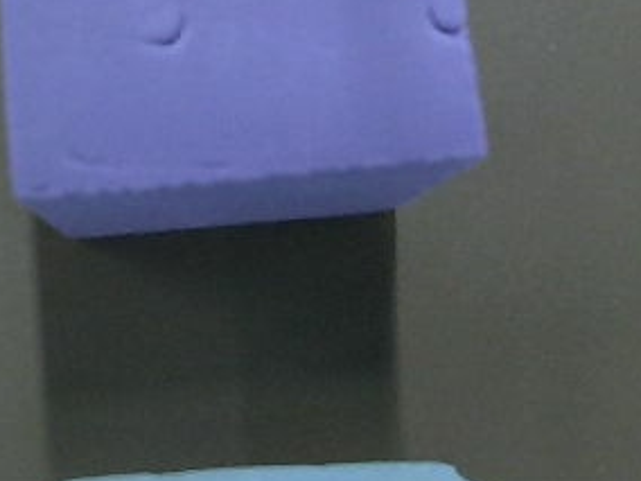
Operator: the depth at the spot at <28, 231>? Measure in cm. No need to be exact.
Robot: 19 centimetres.
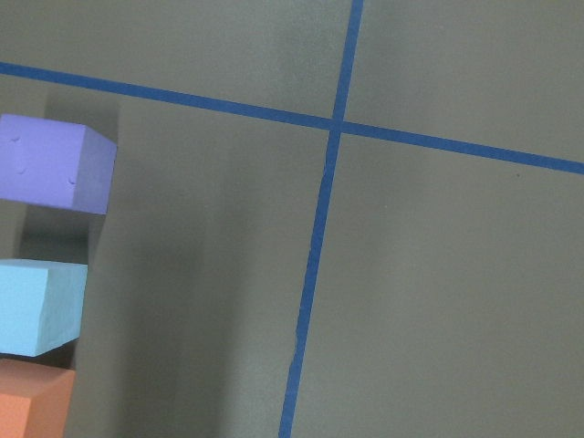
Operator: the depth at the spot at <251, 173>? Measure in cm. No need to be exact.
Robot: 36 centimetres.
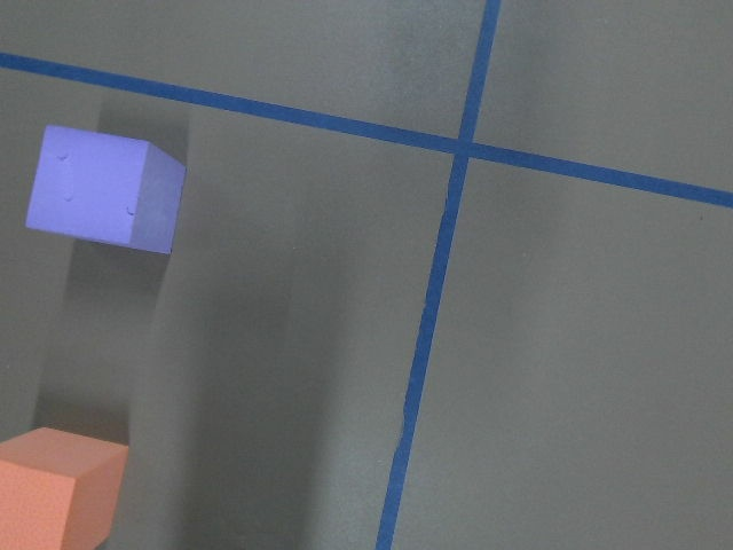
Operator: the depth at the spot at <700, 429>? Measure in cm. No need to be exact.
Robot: 35 centimetres.
